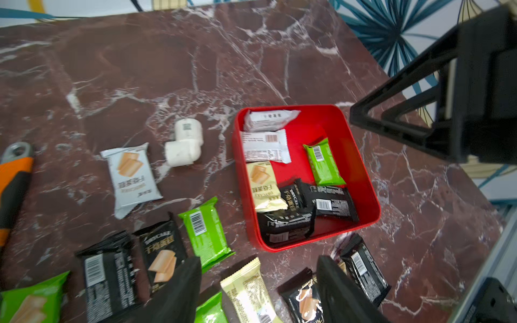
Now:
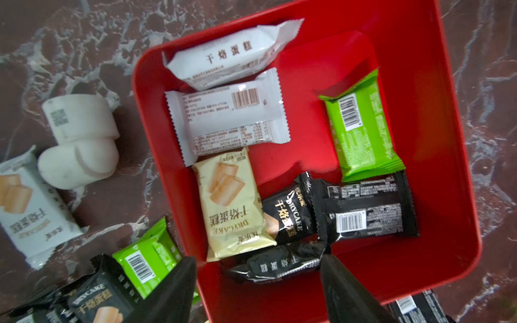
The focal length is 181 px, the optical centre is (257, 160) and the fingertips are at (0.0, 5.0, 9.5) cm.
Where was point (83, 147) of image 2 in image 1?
[192, 143]
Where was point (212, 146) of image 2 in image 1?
[253, 156]
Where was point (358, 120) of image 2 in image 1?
[321, 157]
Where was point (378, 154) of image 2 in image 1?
[333, 174]
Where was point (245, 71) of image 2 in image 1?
[273, 127]
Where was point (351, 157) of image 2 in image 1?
[320, 173]
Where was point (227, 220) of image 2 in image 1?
[261, 190]
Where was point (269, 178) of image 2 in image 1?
[280, 178]
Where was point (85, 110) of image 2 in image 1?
[198, 127]
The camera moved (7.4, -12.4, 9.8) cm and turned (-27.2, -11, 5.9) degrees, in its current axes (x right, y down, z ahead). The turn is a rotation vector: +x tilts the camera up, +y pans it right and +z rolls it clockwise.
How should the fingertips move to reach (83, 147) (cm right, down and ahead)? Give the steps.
In image 1: (192, 143)
Lens distortion: small
With the camera's turn undone = (192, 143) rotated by (27.2, 11, -5.9) degrees = (216, 55)
Parallax in x = 216 - 83 = 133 px
Pixels from centre = 216 - 257 = -41 px
Depth = (focal length * move right - pixels from centre * move ahead) / parallax = (181 * 7.4 - (-41) * 9.8) / 133 = (1339.4 - (-401.8)) / 133 = 1741.2 / 133 = 13.1 cm
Right of the camera = (x - centre x) * depth / focal length = (83 - 257) * 13.1 / 181 = -12.6 cm
Down from the camera = (y - centre y) * depth / focal length = (147 - 160) * 13.1 / 181 = -0.9 cm
From the fingertips = (right, down, depth) - fingertips = (-12.6, -0.9, 13.1) - (0.0, 5.0, 9.5) = (-12.6, -5.9, 3.6) cm
Between the fingers? no
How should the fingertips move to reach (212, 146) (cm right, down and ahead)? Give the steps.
In image 1: (253, 156)
Lens distortion: small
With the camera's turn undone = (253, 156) rotated by (27.2, 11, -5.9) degrees = (285, 59)
Parallax in y = 59 - 146 = -87 px
Pixels from centre = 59 - 160 = -101 px
Depth = (focal length * move down - pixels from centre * move ahead) / parallax = (181 * (-12.4) - (-101) * 9.8) / (-87) = (-2244.4 - (-989.8)) / (-87) = -1254.6 / (-87) = 14.4 cm
Right of the camera = (x - centre x) * depth / focal length = (212 - 257) * 14.4 / 181 = -3.6 cm
Down from the camera = (y - centre y) * depth / focal length = (146 - 160) * 14.4 / 181 = -1.1 cm
From the fingertips = (right, down, depth) - fingertips = (-3.6, -1.1, 14.4) - (0.0, 5.0, 9.5) = (-3.6, -6.1, 4.9) cm
Between the fingers? no
